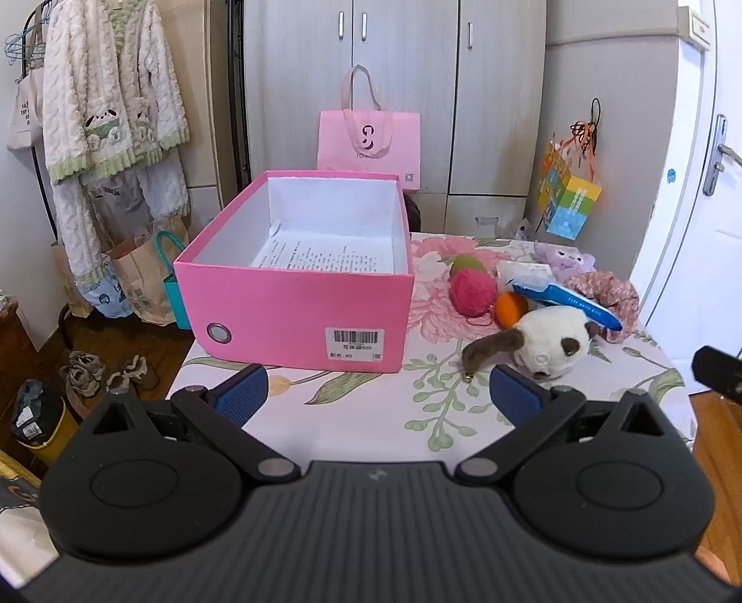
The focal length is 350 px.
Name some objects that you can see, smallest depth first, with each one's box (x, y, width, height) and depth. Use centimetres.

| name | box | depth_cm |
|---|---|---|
| pink cardboard box | [174, 171, 240, 201] | 25.7 |
| blue plastic packet | [511, 276, 111, 55] | 32.5 |
| pink scrunchie | [564, 271, 75, 72] | 34.7 |
| orange ball | [494, 291, 34, 38] | 36.2 |
| pink yarn ball | [450, 268, 47, 50] | 38.5 |
| purple plush toy | [534, 242, 61, 41] | 45.2 |
| colorful paper bag | [538, 138, 64, 102] | 80.4 |
| brown paper bag | [111, 217, 78, 109] | 96.5 |
| pink tote bag | [317, 64, 104, 126] | 99.2 |

